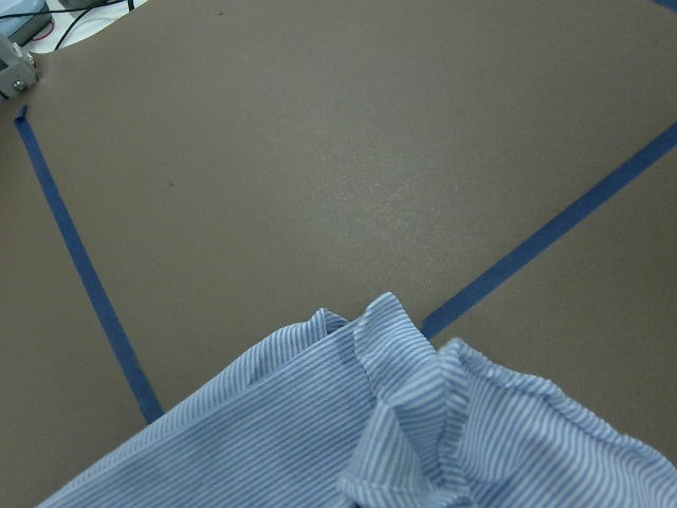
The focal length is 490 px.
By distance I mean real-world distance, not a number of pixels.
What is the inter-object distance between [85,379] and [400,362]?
0.176 metres

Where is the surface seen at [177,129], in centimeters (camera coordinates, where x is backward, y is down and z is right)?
(-35.3, -8.9, -11.7)

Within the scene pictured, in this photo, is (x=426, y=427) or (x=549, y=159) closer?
(x=426, y=427)

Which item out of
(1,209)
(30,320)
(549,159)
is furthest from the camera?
(1,209)

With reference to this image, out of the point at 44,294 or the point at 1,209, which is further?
the point at 1,209

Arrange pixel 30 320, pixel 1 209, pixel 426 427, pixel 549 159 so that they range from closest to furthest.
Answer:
pixel 426 427, pixel 549 159, pixel 30 320, pixel 1 209

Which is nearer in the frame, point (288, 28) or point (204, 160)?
point (204, 160)

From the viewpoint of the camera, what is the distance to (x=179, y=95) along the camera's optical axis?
371mm

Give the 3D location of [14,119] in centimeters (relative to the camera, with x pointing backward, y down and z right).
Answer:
(-39.9, -10.9, -26.7)

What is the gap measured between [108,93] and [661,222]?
39.3 cm

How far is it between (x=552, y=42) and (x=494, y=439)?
25.2 cm

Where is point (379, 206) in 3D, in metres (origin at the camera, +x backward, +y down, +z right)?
(-0.284, -0.026, 0.023)

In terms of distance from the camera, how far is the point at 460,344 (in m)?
0.215

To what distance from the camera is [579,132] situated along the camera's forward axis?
0.914 ft

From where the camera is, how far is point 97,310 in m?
0.292

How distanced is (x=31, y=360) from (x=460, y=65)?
323mm

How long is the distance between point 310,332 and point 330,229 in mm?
66

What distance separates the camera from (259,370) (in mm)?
238

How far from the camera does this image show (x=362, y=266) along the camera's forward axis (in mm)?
267

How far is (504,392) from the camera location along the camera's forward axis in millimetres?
209

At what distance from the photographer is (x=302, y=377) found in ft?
0.765

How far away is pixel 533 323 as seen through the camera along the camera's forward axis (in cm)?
23.3

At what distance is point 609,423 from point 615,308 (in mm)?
53
